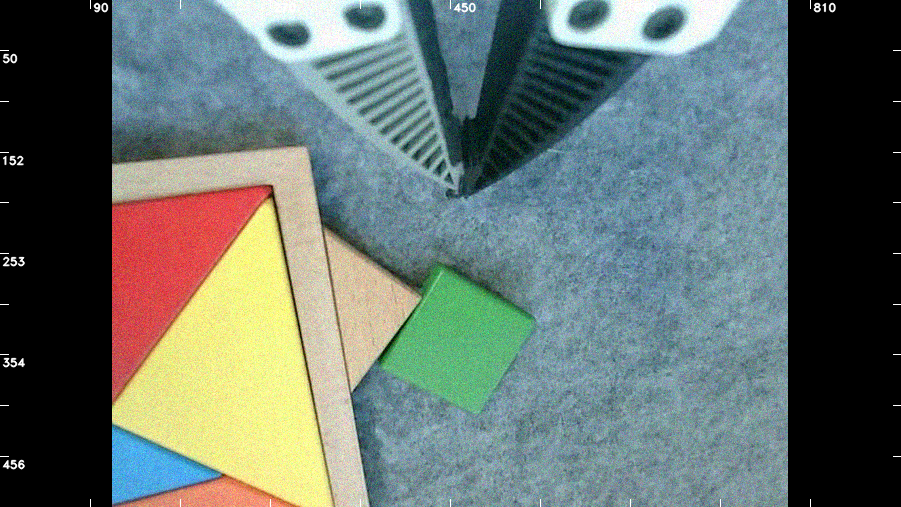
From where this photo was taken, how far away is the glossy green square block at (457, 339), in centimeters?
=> 14 cm
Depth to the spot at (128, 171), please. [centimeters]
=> 11 cm
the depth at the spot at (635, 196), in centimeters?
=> 16 cm
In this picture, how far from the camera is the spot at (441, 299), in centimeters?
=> 14 cm
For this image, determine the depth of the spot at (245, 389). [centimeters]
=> 13 cm
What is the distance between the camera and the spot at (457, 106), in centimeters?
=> 14 cm
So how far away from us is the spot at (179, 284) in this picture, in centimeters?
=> 12 cm
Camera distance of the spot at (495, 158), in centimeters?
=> 11 cm
